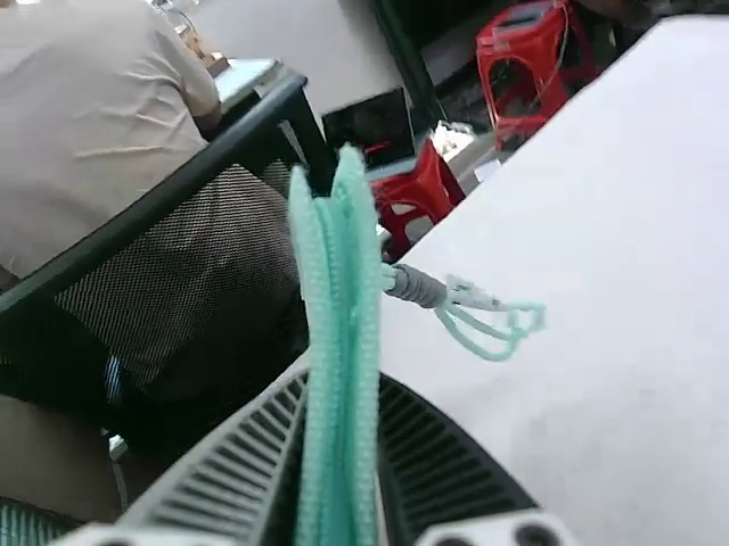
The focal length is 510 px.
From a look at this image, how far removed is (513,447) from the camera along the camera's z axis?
0.332 metres

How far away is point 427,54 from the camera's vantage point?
7.874 feet

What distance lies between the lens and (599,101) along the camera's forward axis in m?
0.569

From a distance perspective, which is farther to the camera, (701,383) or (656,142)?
(656,142)

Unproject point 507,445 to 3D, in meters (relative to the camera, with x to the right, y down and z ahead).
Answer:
(0.092, 0.111, 0.336)

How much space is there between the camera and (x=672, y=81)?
53.4cm

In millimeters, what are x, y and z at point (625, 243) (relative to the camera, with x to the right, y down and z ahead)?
(205, -24, 407)

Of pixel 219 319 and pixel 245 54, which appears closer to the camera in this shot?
pixel 219 319

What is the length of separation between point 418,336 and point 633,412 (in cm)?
17.9

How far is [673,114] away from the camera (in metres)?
0.495

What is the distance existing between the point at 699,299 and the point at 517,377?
129mm

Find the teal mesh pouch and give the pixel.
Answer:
(335, 286)

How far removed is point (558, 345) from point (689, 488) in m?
0.122

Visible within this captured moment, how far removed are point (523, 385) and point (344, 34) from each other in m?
2.330

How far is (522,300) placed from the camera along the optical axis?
41.4cm

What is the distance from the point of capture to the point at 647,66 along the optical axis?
1.895ft

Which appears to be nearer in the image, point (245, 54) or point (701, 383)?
point (701, 383)

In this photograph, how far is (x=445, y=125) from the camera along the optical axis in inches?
90.22
